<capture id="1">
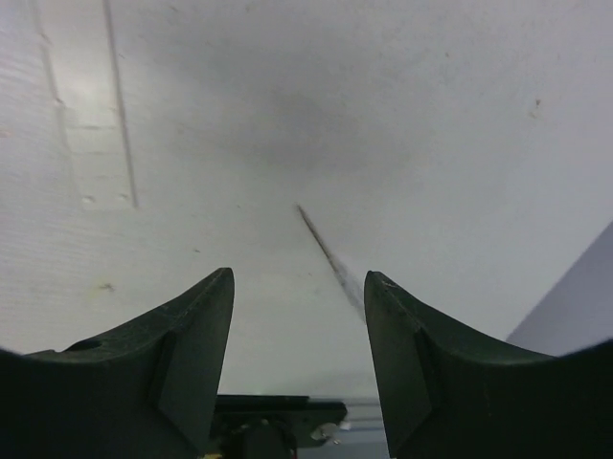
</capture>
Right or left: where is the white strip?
Left
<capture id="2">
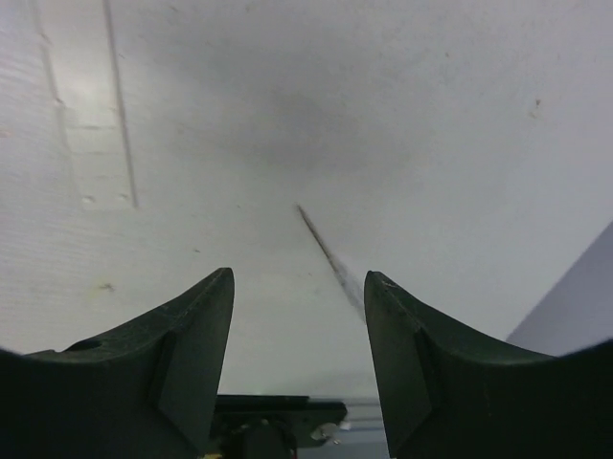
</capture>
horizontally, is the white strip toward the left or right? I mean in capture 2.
Left
